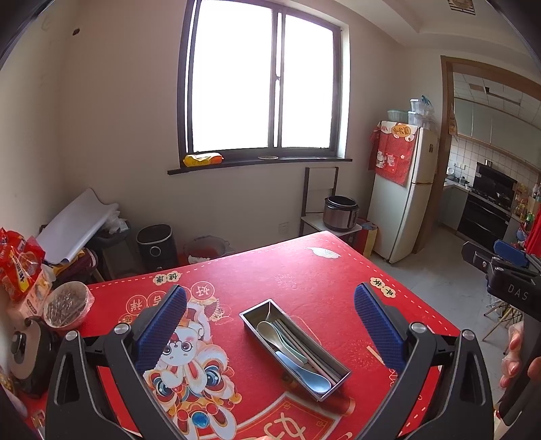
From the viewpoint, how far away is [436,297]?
54.23 inches

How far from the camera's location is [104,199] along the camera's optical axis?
1005 millimetres

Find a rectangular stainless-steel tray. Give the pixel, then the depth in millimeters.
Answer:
(293, 349), 416 millimeters

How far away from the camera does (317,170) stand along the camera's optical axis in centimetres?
167.3

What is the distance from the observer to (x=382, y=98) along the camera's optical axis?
161.9cm

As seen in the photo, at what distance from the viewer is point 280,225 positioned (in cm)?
173.7

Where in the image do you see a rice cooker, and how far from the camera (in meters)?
(340, 213), 1.473 meters

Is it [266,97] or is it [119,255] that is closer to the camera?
[119,255]

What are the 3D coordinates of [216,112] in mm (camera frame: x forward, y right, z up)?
(1252, -361, 774)

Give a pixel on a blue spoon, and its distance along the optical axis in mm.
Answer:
(306, 374), 347 mm

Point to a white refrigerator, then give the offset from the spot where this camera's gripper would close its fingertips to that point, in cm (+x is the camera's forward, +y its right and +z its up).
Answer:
[402,196], offset (145.6, 120.6, 29.1)

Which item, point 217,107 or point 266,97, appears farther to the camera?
point 266,97

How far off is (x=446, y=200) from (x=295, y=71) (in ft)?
9.895

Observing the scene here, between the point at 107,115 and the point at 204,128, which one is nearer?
the point at 107,115

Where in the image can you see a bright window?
(264, 81)

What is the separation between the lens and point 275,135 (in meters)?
1.508

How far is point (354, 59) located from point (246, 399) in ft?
7.552

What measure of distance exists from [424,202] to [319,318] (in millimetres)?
1876

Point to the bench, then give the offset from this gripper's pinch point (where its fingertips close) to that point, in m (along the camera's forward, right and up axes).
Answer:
(314,271), offset (0.556, 0.157, -0.121)

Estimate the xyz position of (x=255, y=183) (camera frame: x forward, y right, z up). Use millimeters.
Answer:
(1464, -98, 299)

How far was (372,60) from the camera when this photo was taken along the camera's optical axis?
138.9 cm

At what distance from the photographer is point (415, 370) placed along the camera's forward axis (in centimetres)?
4.3

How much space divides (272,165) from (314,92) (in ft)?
2.644
